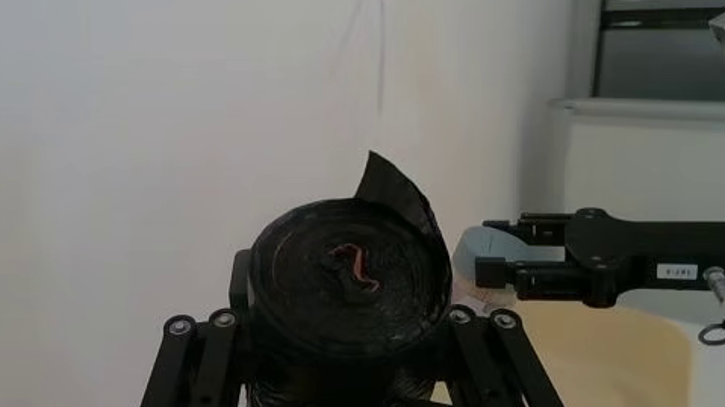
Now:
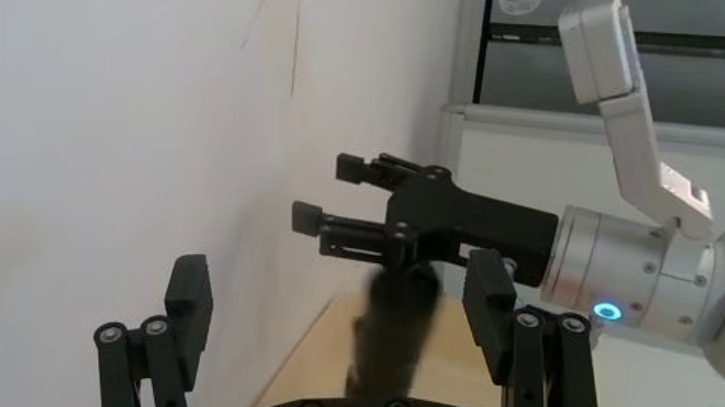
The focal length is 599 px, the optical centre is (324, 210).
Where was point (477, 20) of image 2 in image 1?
[592, 9]
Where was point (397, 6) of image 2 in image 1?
[494, 12]
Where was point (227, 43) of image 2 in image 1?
[317, 75]
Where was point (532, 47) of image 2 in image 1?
[655, 32]
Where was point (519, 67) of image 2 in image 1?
[642, 53]
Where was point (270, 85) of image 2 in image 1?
[360, 104]
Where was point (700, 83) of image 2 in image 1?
out of view
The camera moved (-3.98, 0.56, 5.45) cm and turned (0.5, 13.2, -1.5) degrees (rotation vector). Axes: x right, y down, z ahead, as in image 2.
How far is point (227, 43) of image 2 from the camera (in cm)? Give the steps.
In image 1: (317, 75)
Lens distortion: small
Corrected for the turn = (317, 75) rotated by (-0.5, -13.2, 1.5) degrees = (180, 75)
Shift in x = 180 - 227 = -47 px
Pixels from centre = 180 - 324 = -144 px
Depth = (focal length * move right - pixels from centre * move ahead) / shift = (599 * (-3.98) - (-144) * 5.45) / (-47) = (-2384.02 - (-784.8)) / (-47) = -1599.22 / (-47) = 34.0 cm
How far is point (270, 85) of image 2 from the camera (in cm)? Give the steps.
In image 1: (360, 104)
Lens distortion: small
Corrected for the turn = (360, 104) rotated by (-0.5, -13.2, 1.5) degrees = (224, 107)
Shift in x = 224 - 270 = -46 px
Pixels from centre = 224 - 324 = -100 px
Depth = (focal length * move right - pixels from centre * move ahead) / shift = (599 * (-3.98) - (-100) * 5.45) / (-46) = (-2384.02 - (-545)) / (-46) = -1839.02 / (-46) = 40.0 cm
